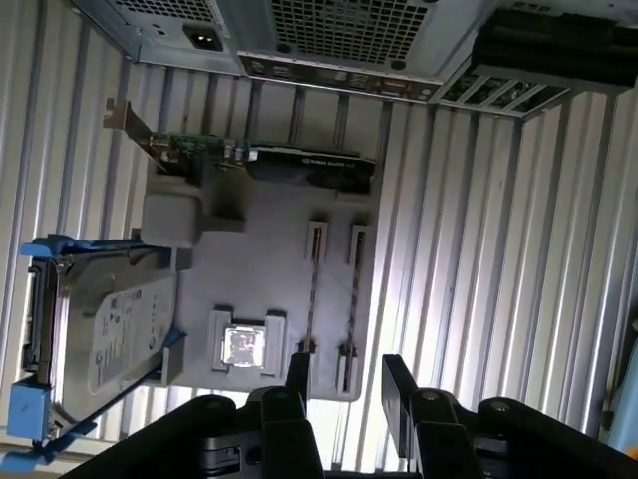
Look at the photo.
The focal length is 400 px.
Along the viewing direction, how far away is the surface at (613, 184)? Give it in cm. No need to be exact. about 35 centimeters
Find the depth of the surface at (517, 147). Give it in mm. about 349 millimeters
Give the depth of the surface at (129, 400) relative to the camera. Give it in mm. about 358 millimeters
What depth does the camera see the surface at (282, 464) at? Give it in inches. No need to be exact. about 3 inches
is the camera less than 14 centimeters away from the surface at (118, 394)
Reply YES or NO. NO
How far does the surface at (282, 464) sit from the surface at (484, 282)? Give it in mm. about 316 millimeters
